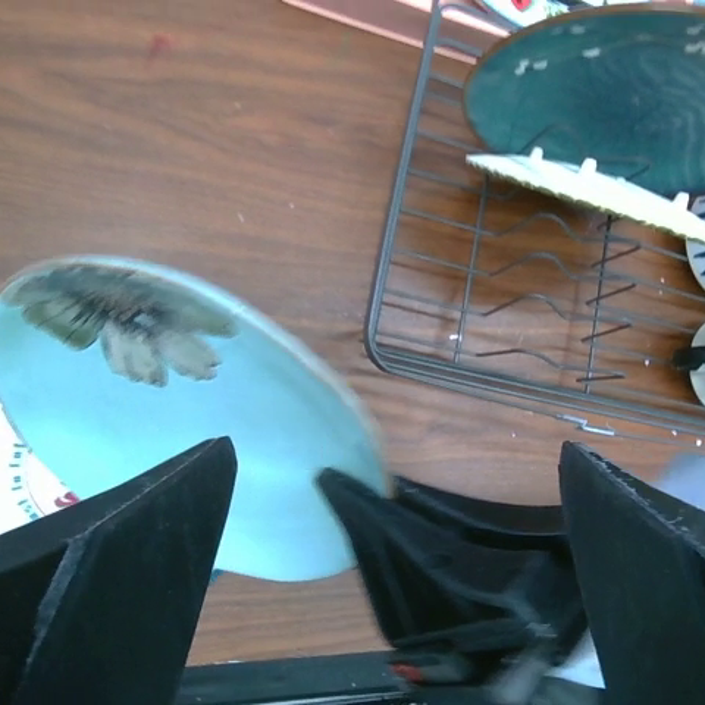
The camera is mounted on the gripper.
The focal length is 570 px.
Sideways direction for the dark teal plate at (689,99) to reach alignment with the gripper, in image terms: left.
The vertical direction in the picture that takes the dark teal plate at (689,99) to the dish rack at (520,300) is down.
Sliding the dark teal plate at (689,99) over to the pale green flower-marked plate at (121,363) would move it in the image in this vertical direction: down.
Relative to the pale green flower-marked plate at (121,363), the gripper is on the right.
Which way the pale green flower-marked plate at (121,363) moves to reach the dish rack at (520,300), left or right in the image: right.
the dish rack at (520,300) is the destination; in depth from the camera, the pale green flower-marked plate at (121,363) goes farther
